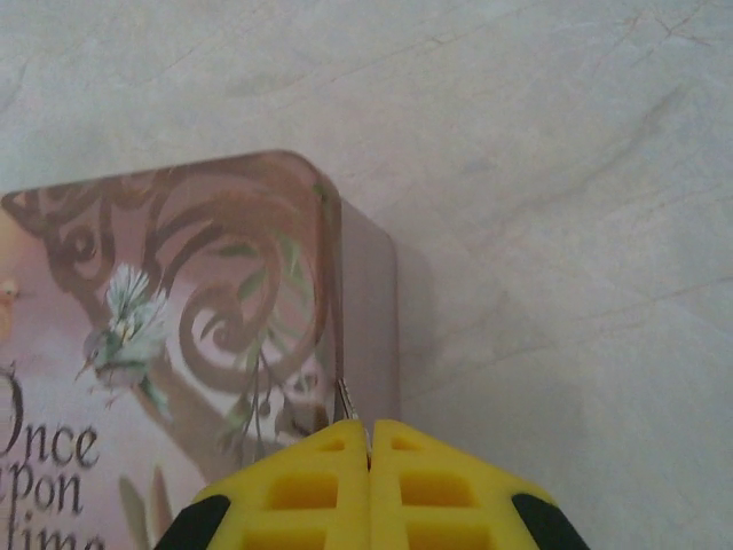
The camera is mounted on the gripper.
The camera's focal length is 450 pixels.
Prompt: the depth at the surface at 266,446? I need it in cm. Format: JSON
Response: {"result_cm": 10.4}

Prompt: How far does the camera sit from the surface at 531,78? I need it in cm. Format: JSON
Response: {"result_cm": 18.0}

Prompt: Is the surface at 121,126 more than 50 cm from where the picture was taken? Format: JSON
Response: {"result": false}

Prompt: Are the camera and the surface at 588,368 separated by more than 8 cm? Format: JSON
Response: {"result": true}

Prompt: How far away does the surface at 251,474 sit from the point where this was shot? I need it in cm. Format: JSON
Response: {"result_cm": 7.0}

